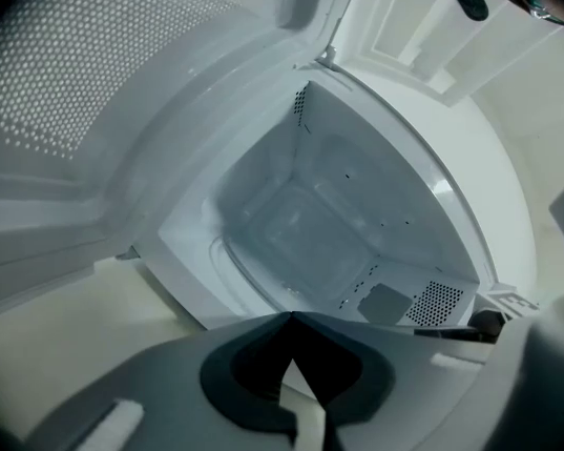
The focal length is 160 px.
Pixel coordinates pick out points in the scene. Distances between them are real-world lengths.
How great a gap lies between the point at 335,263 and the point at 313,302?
0.104 metres

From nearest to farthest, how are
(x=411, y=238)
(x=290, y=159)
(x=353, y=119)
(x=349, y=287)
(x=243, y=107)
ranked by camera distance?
1. (x=243, y=107)
2. (x=353, y=119)
3. (x=411, y=238)
4. (x=290, y=159)
5. (x=349, y=287)

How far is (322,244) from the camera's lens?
1.130 ft

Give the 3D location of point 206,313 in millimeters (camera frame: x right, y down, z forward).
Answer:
(-53, 60, 96)

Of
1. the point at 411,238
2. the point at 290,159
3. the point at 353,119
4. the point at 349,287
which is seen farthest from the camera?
the point at 349,287

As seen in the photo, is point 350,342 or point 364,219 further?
point 364,219

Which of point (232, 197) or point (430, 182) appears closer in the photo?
point (430, 182)

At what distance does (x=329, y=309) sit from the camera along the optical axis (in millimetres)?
330

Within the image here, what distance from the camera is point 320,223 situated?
0.346m

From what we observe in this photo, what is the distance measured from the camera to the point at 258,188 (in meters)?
0.290

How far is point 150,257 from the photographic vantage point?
0.098 metres

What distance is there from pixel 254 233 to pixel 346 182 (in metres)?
0.214

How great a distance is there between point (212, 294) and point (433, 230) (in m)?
0.219

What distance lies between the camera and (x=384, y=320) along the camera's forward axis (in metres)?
0.193

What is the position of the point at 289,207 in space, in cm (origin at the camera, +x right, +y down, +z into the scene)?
(1.6, -4.0, 35.2)

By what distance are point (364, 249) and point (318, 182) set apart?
186mm

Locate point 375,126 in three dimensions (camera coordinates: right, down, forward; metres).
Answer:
(0.072, -0.080, 0.104)

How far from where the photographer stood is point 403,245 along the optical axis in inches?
8.58

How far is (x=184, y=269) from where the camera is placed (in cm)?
9.7

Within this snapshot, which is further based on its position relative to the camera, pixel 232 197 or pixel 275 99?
pixel 232 197

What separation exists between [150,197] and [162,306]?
8.6 centimetres

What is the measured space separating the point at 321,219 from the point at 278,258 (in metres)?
0.129

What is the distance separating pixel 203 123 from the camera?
79 mm
